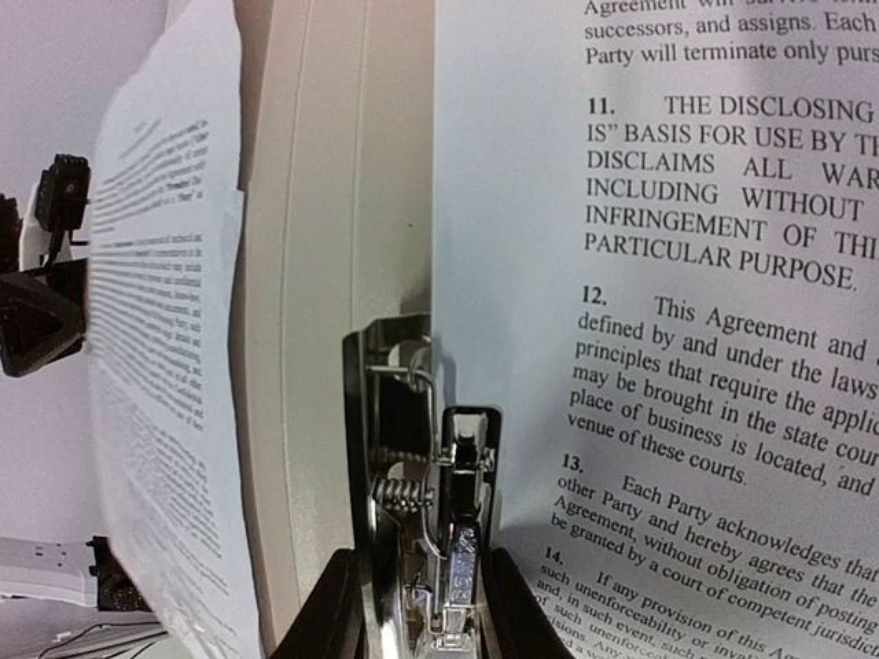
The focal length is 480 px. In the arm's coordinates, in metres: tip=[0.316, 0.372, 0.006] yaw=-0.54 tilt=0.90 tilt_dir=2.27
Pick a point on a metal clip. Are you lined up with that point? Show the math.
Metal clip: at (419, 470)
Going straight down, the gripper lands at: (423, 566)
Offset right in the image ≈ -0.006 m
Offset up in the image ≈ 0.021 m
Image right, in the arm's axes = (cos(yaw), sin(yaw)) = (cos(-0.54), sin(-0.54)) = (0.858, -0.514)
Image up, in the arm's axes = (-sin(yaw), cos(yaw)) = (0.514, 0.858)
Move = offset right × image right + offset up × image up = -0.006 × (0.858, -0.514) + 0.021 × (0.514, 0.858) = (0.006, 0.021) m
New position = tip + move = (0.316, 0.372) + (0.006, 0.021) = (0.322, 0.393) m
Distance to move = √(0.006² + 0.021²) = 0.022 m
Lined up (within 0.02 m)? 0.022 ≥ 0.02, so no
